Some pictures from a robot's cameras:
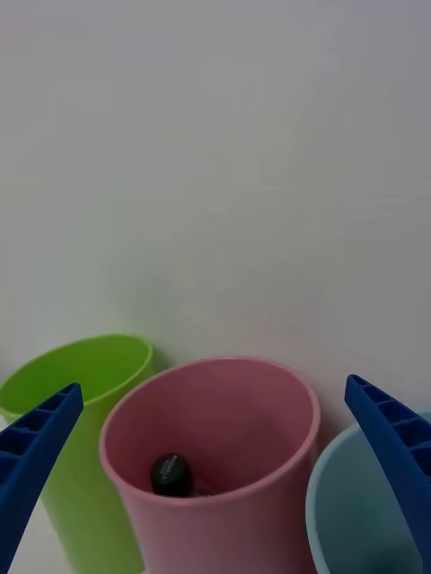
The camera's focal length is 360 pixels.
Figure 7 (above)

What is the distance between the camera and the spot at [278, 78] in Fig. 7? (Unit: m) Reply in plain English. I'd estimate 0.259 meters.
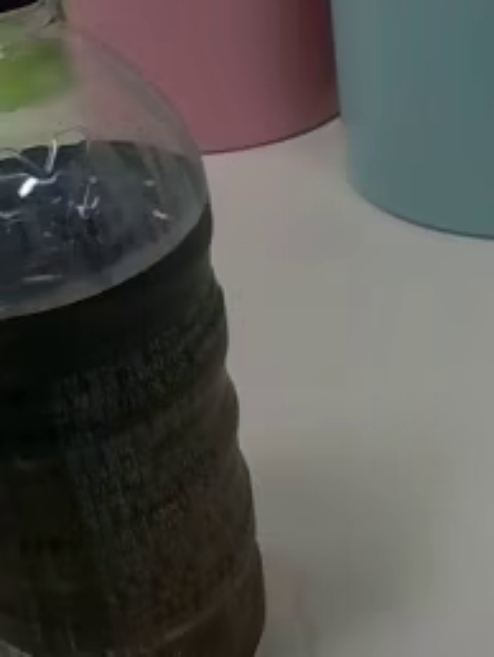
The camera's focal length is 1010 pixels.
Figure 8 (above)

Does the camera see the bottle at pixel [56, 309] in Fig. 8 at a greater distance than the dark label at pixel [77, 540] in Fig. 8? Nope
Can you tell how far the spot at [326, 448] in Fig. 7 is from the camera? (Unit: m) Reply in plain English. About 0.217 meters.
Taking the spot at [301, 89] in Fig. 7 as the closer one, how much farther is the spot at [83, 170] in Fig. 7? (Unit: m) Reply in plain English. Roughly 0.166 meters.
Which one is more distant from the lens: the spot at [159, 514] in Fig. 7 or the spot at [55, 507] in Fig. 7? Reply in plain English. I'd go with the spot at [55, 507] in Fig. 7.
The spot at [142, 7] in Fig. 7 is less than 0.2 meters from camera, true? Nope
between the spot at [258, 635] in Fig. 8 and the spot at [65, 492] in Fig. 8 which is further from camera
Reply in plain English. I'd go with the spot at [258, 635] in Fig. 8.
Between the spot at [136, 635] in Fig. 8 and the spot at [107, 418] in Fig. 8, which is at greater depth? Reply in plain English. The spot at [136, 635] in Fig. 8 lies farther out.
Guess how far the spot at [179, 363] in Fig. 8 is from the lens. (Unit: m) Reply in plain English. About 0.184 meters.
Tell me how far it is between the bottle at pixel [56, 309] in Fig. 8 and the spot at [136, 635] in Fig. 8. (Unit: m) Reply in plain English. roughly 0.081 meters
